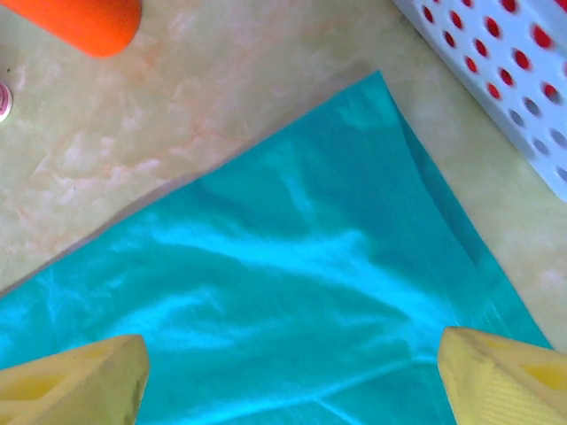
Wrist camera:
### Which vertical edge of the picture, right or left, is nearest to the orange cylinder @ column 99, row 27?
left

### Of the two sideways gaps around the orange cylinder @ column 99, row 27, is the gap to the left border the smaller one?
yes

